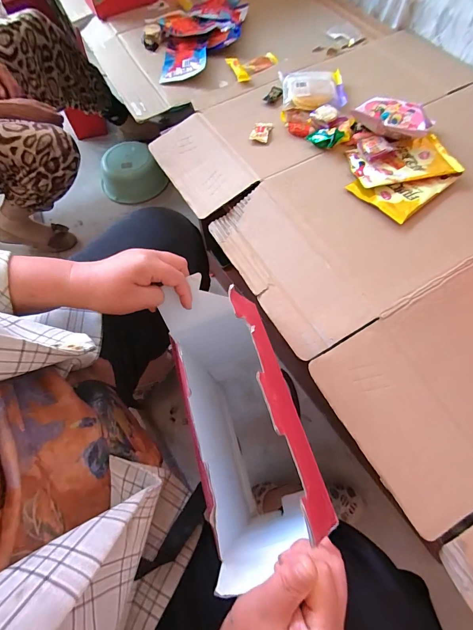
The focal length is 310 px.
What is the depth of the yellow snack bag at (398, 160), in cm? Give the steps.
Endpoints: (350, 169), (449, 153)
Actual size ≈ 16.3 cm
Apparent size = √((449 − 350)² + (169 − 153)²) = 100 px
Depth = focal length × actual size / apparent size = 310 × 16.3 / 100 = 50.5 cm
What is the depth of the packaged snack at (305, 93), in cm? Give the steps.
Endpoints: (282, 91), (336, 91)
Actual size ≈ 10.1 cm
Apparent size = 336 − 282 = 54 px
Depth = focal length × actual size / apparent size = 310 × 10.1 / 54 = 58.0 cm
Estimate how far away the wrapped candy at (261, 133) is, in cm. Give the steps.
Endpoints: (264, 123), (257, 143)
Actual size ≈ 3.9 cm
Apparent size = √((264 − 257)² + (143 − 123)²) = 21 px
Depth = focal length × actual size / apparent size = 310 × 3.9 / 21 = 57.6 cm
